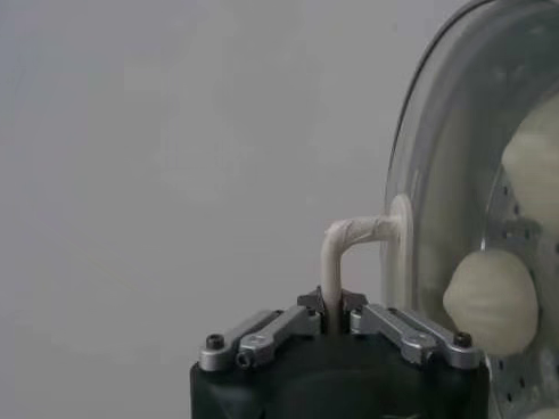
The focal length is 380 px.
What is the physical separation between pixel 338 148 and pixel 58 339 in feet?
1.457

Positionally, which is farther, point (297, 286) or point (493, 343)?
point (297, 286)

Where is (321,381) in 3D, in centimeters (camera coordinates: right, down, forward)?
(1.6, 6.4, 13.7)

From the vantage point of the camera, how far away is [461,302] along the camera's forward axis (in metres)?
0.249

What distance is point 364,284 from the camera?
503 millimetres

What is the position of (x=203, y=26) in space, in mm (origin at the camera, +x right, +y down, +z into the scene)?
(-95, -229, 477)

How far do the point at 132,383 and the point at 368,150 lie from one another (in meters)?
0.440

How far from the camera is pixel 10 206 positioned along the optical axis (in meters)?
0.497

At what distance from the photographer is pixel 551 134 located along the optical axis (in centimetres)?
16.4

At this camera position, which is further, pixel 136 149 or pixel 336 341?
pixel 136 149

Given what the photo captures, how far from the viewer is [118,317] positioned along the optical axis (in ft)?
1.660

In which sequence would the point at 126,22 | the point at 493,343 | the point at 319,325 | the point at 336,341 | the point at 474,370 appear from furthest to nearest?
1. the point at 126,22
2. the point at 493,343
3. the point at 319,325
4. the point at 336,341
5. the point at 474,370

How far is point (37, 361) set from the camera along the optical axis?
0.511m

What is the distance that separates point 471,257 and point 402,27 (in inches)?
13.61

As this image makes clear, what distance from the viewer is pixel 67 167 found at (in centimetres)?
49.2

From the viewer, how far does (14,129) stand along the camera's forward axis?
19.31 inches

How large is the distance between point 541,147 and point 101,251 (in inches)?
19.37

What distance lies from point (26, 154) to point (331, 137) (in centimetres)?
38.5

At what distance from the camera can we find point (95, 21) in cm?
47.6

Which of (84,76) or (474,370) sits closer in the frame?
(474,370)

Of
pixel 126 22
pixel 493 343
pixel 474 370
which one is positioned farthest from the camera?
pixel 126 22

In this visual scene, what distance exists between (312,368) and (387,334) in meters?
0.044

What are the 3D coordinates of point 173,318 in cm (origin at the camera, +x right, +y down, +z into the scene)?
(-13.9, 14.4, 50.5)
